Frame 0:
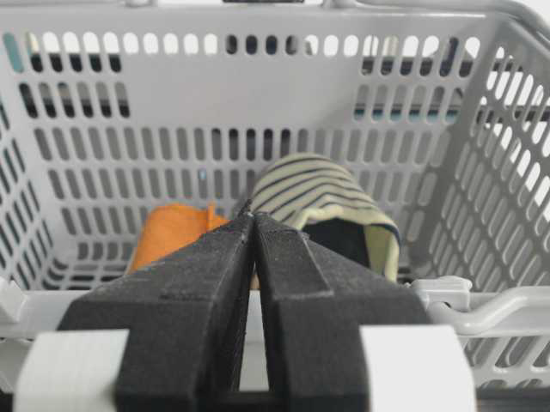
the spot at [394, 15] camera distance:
37.4 cm
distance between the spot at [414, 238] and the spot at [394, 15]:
24.3 cm
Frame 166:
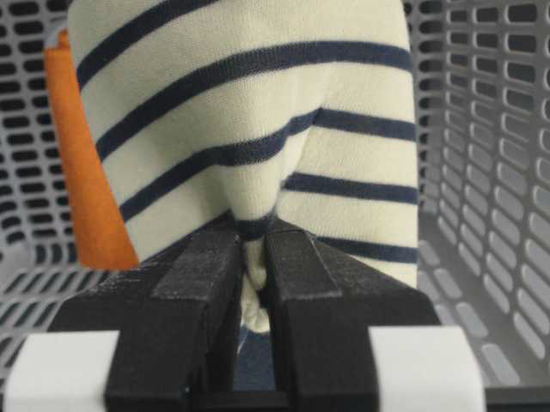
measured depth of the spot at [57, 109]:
31.2 cm
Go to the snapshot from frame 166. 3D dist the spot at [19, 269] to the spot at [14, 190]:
5.7 cm
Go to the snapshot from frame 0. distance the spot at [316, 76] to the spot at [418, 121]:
10.3 cm
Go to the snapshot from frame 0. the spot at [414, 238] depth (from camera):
54.3 cm
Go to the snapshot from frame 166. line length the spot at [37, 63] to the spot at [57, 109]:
6.0 cm
